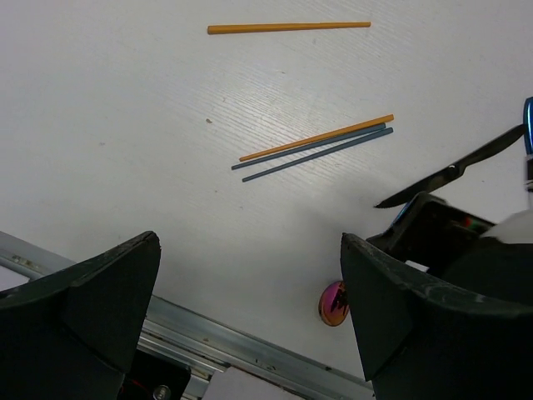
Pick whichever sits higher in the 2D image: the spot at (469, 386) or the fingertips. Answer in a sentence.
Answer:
In the 2D image, the fingertips appear higher than the spot at (469, 386).
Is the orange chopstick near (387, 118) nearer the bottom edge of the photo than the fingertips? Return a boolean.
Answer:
False.
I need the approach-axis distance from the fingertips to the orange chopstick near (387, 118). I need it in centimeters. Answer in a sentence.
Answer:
To be level with the orange chopstick near (387, 118), the gripper must still advance 24.2cm.
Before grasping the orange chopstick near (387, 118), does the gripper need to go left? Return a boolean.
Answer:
false
